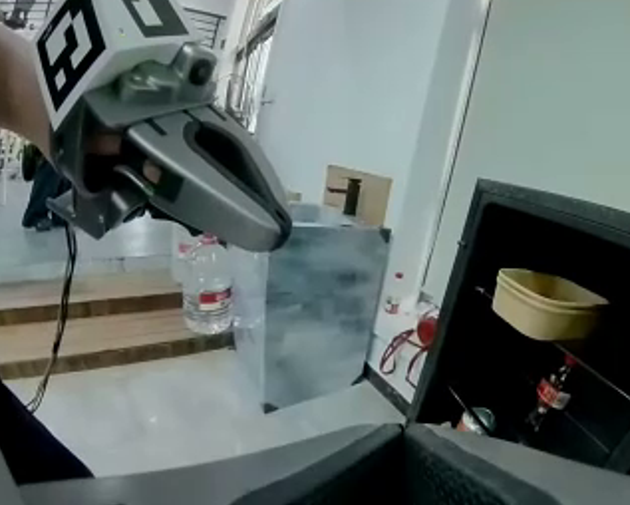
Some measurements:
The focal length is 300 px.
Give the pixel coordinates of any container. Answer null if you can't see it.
(x=545, y=303)
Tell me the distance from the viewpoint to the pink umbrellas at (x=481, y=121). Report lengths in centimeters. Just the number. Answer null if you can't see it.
null
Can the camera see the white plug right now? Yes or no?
no
